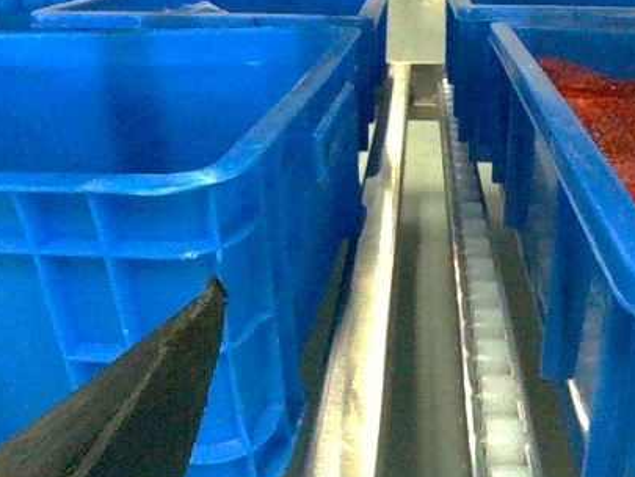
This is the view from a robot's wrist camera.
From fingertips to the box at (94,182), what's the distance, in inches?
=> 6.3
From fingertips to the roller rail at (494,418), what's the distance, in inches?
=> 11.4
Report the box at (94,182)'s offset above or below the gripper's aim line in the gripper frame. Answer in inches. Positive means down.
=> 1.5
